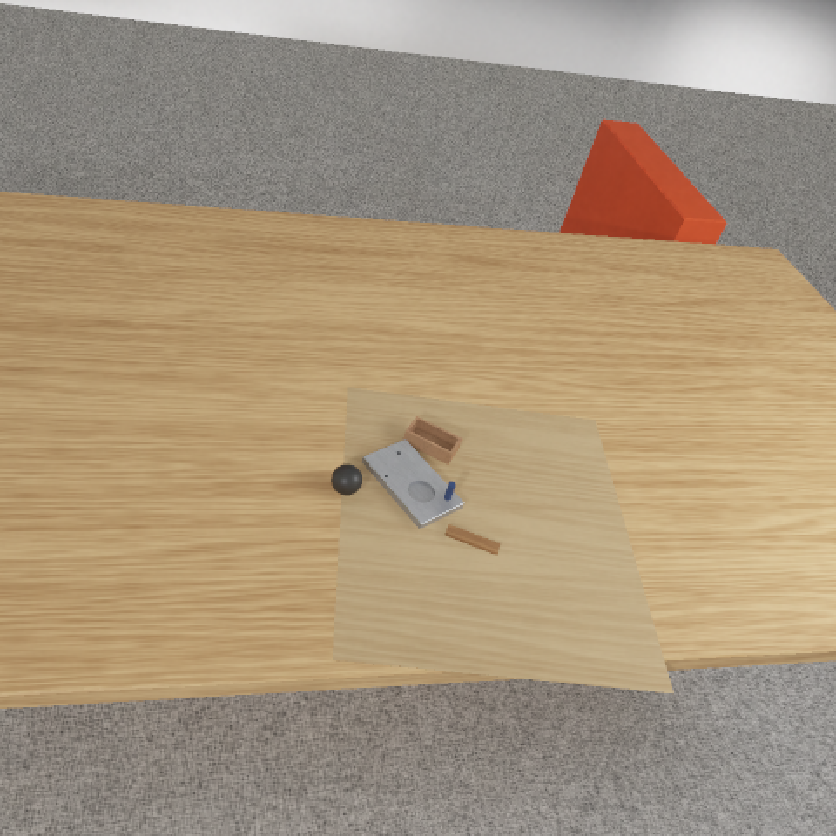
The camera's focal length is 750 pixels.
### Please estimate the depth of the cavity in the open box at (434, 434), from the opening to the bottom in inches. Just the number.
0.7

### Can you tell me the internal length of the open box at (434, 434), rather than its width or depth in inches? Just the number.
2.5

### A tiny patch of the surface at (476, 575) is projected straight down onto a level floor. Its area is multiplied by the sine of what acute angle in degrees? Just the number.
90

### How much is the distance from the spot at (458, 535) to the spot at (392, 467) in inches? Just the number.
5.0

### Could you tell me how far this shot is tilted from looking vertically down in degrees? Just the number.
48

